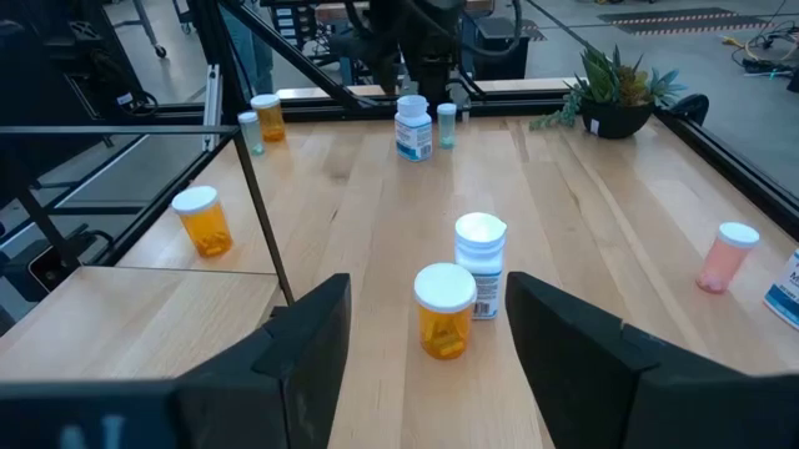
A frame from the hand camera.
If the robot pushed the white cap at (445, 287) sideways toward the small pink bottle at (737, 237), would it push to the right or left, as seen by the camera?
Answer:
right
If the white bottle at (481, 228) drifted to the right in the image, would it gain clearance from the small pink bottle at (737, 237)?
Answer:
no
